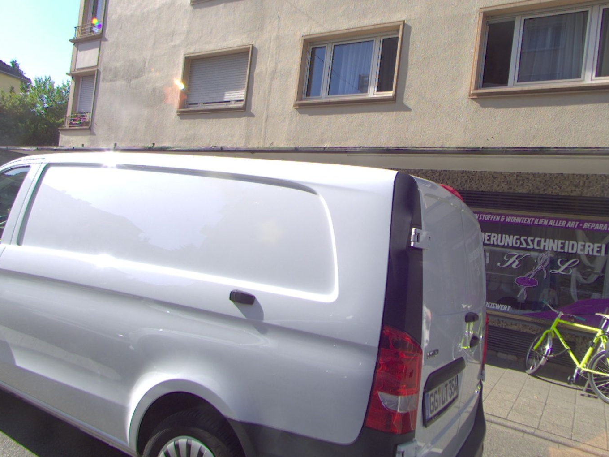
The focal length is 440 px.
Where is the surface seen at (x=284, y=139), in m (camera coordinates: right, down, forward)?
(-0.42, -1.85, 9.61)

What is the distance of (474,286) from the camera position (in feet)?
7.01

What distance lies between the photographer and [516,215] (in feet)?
22.5

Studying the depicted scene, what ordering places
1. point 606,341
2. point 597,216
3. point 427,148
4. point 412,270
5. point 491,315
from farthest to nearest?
point 427,148, point 597,216, point 606,341, point 491,315, point 412,270

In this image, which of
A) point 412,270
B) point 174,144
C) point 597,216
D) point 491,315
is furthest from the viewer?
point 174,144

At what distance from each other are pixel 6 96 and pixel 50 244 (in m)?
39.0

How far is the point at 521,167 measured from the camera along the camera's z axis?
263 inches

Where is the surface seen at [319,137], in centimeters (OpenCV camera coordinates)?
(32, -179, 911)

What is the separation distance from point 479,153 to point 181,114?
26.0 ft

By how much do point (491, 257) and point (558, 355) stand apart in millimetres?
5171

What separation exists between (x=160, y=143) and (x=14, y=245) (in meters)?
9.33

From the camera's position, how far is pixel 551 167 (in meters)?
6.41

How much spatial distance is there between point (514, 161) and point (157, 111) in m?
9.19

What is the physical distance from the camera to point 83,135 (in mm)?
13804

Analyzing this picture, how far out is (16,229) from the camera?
119 inches

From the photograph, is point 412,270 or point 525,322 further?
point 525,322

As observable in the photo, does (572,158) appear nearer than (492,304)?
No

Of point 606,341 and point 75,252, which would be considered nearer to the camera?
point 75,252

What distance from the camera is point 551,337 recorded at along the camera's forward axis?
618cm

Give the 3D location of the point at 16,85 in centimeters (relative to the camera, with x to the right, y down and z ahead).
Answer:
(-2632, -1259, 4184)

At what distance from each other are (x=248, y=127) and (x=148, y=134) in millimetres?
3507

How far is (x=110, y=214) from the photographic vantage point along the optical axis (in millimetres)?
2585

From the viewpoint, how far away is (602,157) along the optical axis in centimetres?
558
